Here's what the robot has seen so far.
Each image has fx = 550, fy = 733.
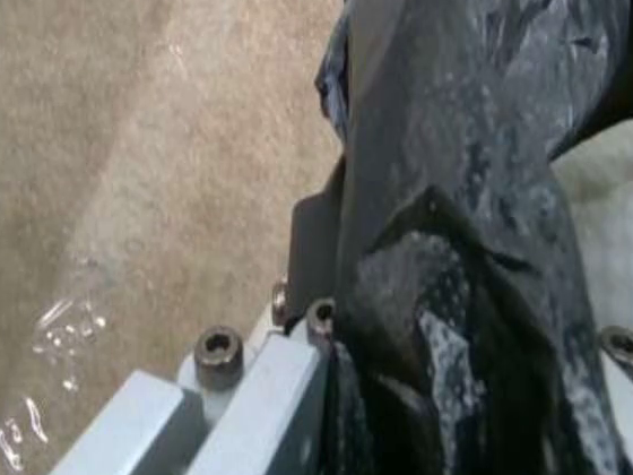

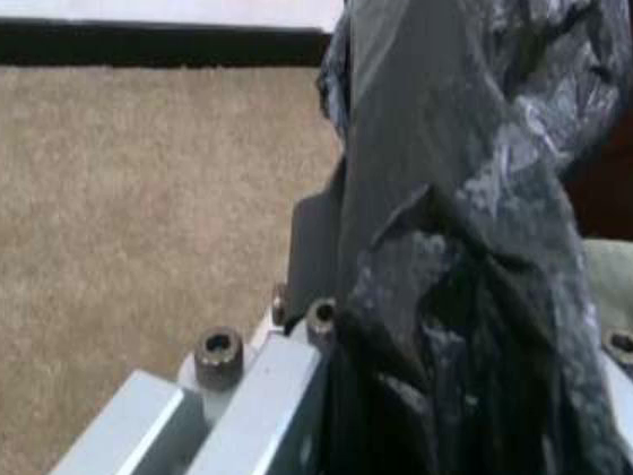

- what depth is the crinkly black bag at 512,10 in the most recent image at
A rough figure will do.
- about 4 inches
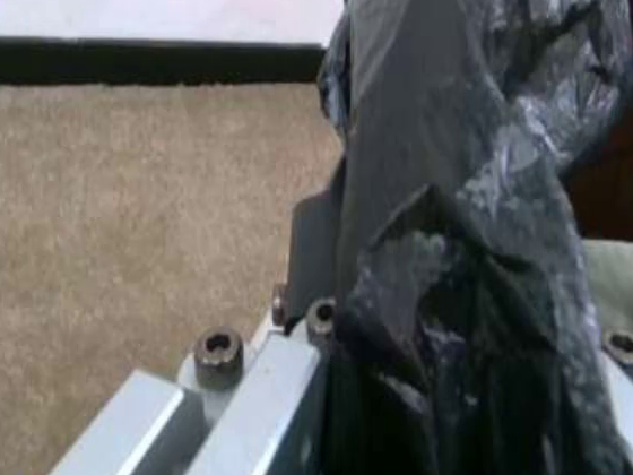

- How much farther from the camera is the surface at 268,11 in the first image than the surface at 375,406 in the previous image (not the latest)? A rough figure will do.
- 20 inches
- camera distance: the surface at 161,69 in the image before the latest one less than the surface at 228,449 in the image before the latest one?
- nope
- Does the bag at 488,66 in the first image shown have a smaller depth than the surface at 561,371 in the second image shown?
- nope
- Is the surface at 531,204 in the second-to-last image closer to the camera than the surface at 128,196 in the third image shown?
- yep
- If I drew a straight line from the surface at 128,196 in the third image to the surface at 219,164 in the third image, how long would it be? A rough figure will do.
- about 5 inches
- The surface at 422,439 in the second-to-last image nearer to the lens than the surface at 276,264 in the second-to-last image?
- yep
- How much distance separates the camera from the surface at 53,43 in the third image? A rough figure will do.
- about 26 inches
